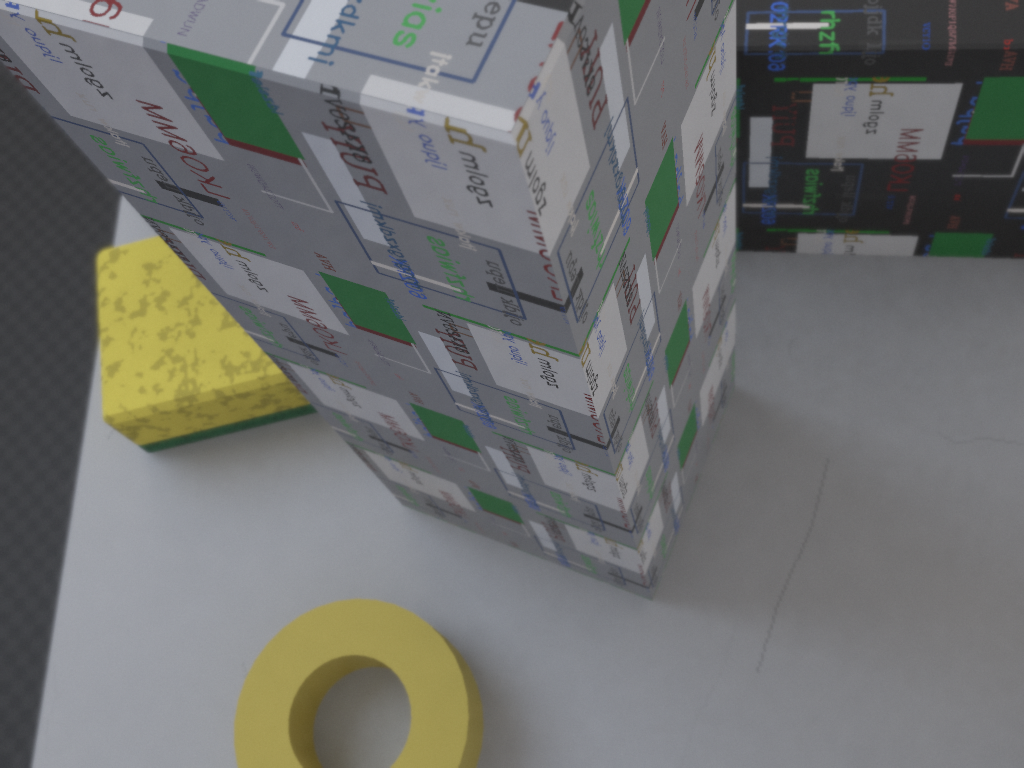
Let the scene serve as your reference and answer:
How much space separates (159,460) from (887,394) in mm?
213

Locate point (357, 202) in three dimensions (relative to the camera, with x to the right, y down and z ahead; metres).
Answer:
(-0.019, -0.022, 0.142)

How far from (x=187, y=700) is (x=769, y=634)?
0.16 meters

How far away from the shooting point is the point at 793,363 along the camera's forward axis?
32.3 cm

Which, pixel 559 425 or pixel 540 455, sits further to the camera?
pixel 540 455

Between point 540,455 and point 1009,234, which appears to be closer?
point 540,455

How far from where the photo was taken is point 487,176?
12.2 cm

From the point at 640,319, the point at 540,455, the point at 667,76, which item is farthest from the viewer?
the point at 540,455

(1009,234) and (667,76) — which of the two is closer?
(667,76)

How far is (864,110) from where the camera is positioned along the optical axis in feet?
0.89

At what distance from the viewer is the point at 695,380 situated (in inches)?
10.14

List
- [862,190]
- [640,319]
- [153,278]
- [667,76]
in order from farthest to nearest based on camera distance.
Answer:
[153,278]
[862,190]
[640,319]
[667,76]

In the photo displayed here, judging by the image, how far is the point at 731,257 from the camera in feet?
0.82

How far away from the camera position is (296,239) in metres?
0.16

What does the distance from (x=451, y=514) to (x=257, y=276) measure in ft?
0.44

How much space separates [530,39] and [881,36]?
16.0cm

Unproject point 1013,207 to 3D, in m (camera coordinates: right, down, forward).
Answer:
(0.131, -0.046, 0.299)

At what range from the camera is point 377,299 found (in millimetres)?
173

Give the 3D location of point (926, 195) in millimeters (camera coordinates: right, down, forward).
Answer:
(108, -49, 299)

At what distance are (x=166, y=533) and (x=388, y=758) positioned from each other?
0.10 metres

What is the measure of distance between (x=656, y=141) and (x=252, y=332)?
0.309 feet

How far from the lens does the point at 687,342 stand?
0.23 meters

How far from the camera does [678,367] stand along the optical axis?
0.23 m
